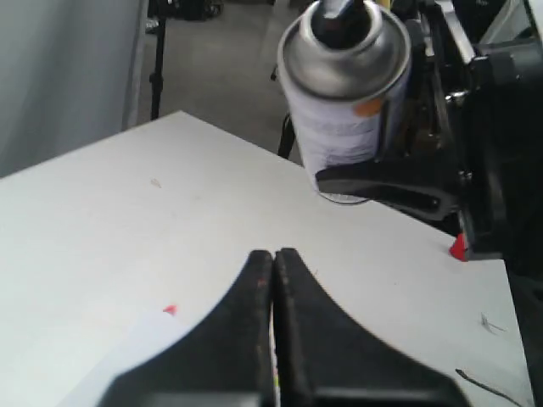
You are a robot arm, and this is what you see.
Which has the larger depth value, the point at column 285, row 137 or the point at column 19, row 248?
The point at column 285, row 137.
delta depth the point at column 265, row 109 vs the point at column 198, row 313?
Approx. 286.4 centimetres.
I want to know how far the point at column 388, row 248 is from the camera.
Approx. 67.7 centimetres.
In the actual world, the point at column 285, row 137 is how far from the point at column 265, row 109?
Approx. 221.0 centimetres.
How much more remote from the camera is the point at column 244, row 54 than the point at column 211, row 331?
Approx. 448.4 centimetres.
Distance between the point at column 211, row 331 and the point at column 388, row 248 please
Approx. 64.1 centimetres.
